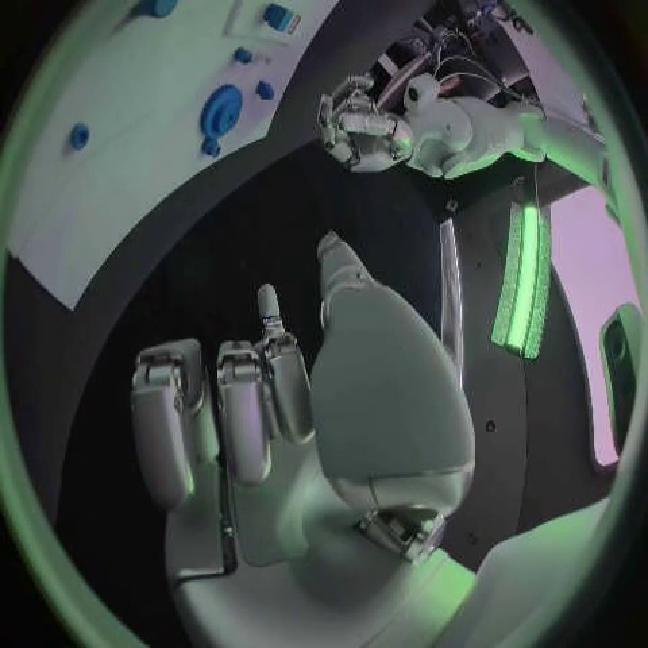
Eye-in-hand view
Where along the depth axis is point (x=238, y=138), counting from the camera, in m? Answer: 0.219 m.
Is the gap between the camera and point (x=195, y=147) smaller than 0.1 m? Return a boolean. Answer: False
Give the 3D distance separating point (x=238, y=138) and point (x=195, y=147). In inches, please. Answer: 3.7 in.
